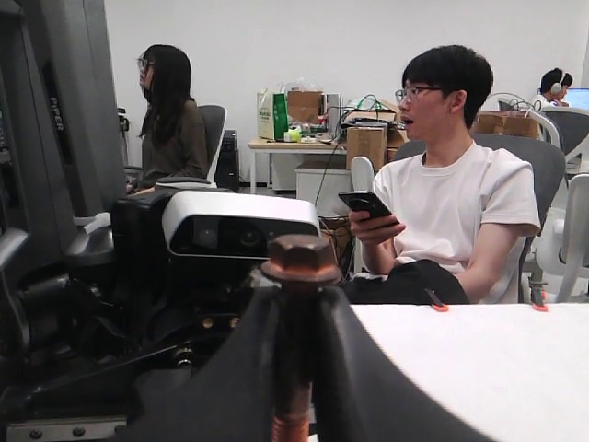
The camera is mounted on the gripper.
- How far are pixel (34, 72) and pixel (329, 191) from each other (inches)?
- approx. 98.0in
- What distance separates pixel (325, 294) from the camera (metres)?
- approx. 0.112m
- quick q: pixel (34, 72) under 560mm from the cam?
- yes
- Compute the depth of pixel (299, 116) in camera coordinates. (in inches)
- approx. 138.1in
